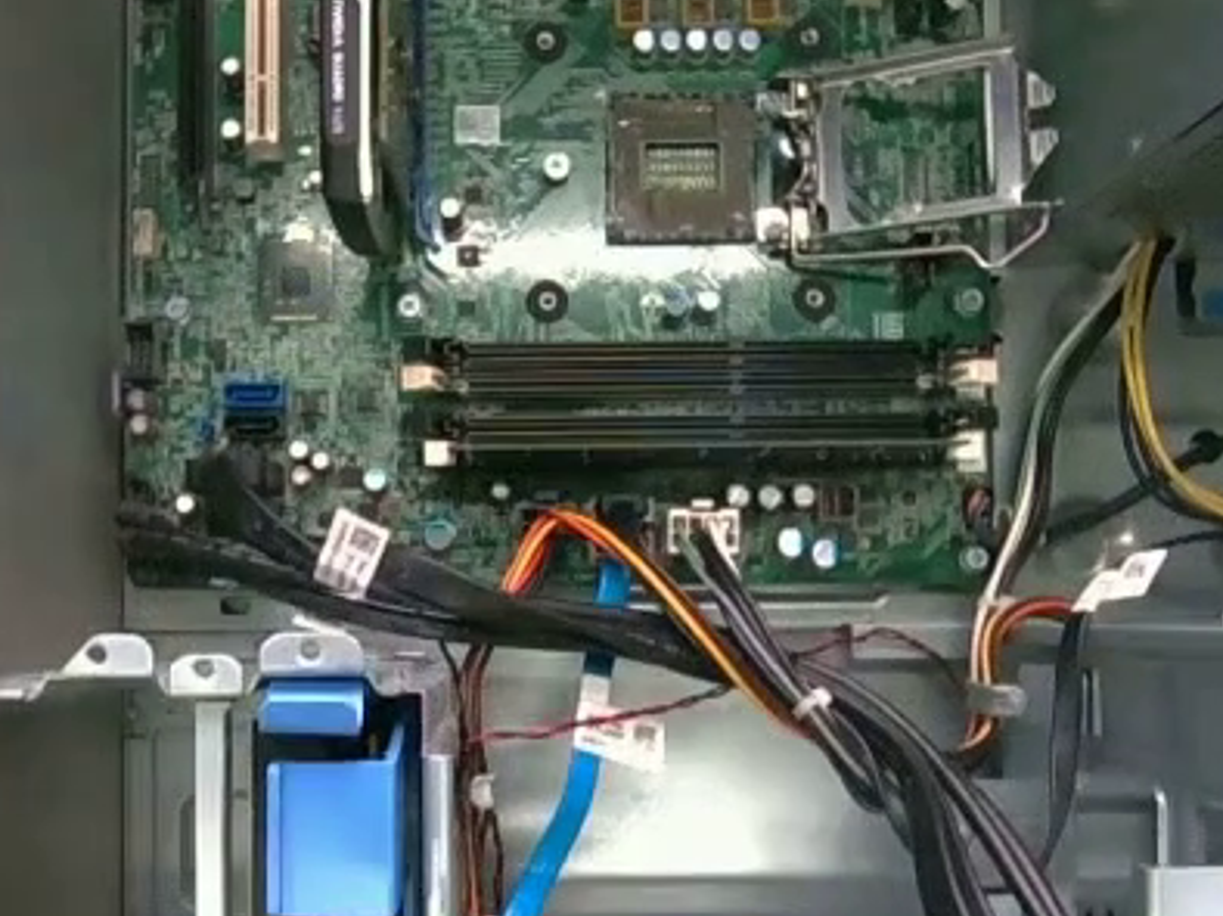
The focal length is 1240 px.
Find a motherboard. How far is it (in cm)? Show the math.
Position in the image: (566, 169)
Opposite edges: (132, 191), (1010, 207)
Span in pixels = sqrt((1010 - 132)**2 + (207 - 191)**2) = 878 px
True span ~ 24.0 cm
Depth = focal length * true span / span in pixels = 1240 * 24.0 / 878 = 33.9 cm
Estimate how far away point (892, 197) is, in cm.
34.5
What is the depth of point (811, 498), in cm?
33.5
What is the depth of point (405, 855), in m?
0.215
